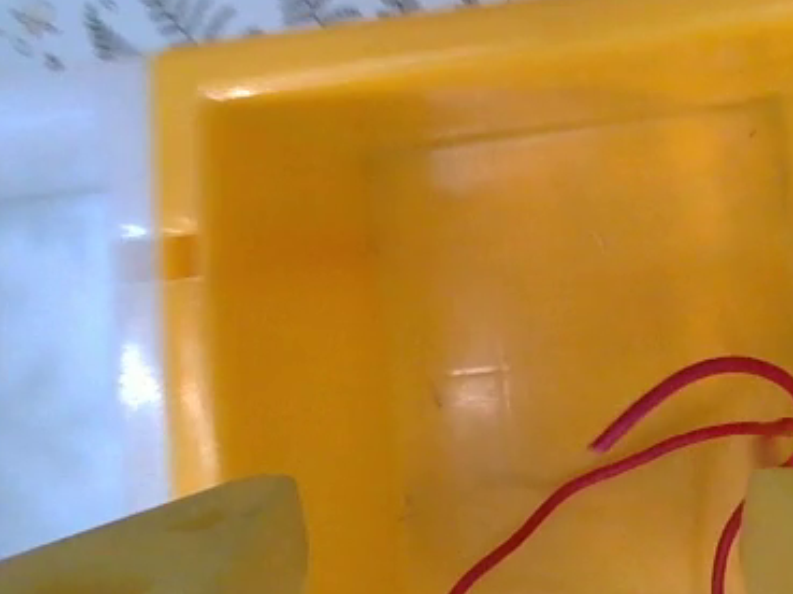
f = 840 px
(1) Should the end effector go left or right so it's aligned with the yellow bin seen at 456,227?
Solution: Left
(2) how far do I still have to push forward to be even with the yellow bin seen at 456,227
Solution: 0.113 meters
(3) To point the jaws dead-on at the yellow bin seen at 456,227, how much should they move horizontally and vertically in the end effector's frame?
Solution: Left 0.014 meters and down 0.023 meters
